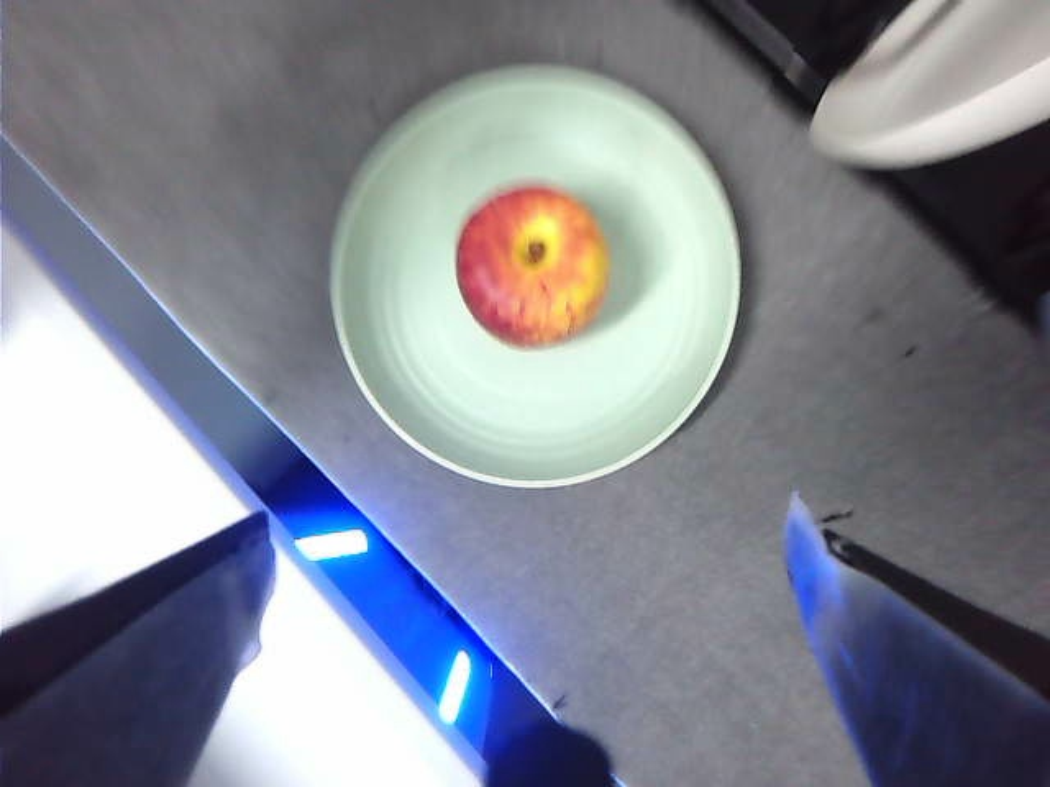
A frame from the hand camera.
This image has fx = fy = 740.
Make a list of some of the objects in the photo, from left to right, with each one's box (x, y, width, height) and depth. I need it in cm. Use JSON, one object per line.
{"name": "light green plate", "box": [331, 66, 409, 421], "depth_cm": 37.6}
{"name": "red yellow apple", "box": [456, 187, 153, 159], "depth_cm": 32.0}
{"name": "white plastic object", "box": [810, 0, 240, 169], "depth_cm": 25.0}

